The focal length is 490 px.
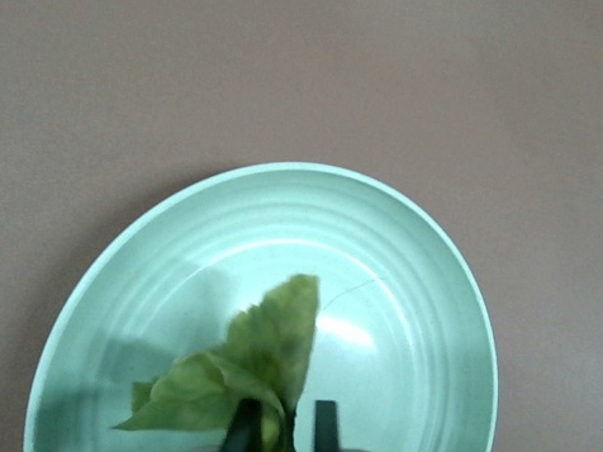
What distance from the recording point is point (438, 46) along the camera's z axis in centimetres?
26.1

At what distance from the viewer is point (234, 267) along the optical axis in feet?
0.627

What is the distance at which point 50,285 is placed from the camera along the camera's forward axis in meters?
0.178

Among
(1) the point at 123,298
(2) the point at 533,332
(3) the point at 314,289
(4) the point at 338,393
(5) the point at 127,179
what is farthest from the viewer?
(2) the point at 533,332

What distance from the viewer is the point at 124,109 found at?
0.195 metres

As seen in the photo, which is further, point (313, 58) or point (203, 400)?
point (313, 58)

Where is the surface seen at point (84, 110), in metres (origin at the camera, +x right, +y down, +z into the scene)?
(-0.081, -0.043, 0.189)

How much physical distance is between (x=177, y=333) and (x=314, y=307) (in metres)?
0.063

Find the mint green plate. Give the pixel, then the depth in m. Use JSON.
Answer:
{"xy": [417, 291], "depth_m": 0.219}

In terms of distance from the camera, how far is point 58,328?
0.492 feet

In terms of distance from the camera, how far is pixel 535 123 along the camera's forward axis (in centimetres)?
28.5

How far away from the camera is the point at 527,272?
0.272 m

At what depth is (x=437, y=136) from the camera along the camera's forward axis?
255 millimetres

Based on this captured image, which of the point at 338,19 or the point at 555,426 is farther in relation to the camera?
the point at 555,426

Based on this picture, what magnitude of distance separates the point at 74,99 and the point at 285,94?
8.6 cm

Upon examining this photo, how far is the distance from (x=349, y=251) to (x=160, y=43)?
114 millimetres

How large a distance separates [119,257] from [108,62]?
81 mm

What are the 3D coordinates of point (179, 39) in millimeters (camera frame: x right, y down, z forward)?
(-49, -75, 206)
